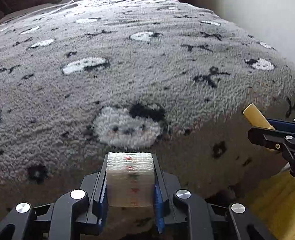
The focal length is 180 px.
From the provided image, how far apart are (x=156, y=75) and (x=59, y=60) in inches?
8.89

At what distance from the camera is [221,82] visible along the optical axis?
0.307m

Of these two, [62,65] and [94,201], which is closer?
[94,201]

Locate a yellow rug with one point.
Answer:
(290, 216)

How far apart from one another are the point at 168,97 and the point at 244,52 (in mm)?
329

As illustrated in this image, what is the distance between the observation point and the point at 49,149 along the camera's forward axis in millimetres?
198

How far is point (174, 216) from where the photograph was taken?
7.0 cm

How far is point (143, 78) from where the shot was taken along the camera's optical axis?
1.004 ft

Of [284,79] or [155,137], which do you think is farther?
[284,79]

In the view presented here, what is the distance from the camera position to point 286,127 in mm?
153

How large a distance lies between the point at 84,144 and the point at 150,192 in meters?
0.140

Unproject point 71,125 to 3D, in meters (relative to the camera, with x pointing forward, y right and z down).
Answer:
(0.221, -0.098, 0.008)

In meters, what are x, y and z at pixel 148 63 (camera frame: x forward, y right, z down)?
(0.352, 0.003, -0.113)

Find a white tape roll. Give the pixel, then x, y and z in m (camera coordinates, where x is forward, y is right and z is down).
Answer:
[129, 178], at (0.089, -0.009, 0.029)

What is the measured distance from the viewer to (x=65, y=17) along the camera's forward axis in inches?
26.53

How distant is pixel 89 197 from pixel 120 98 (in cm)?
19.3

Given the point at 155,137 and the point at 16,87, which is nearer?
the point at 155,137

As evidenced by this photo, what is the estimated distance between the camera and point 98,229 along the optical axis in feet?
0.211

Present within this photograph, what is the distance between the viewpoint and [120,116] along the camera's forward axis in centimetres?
23.6
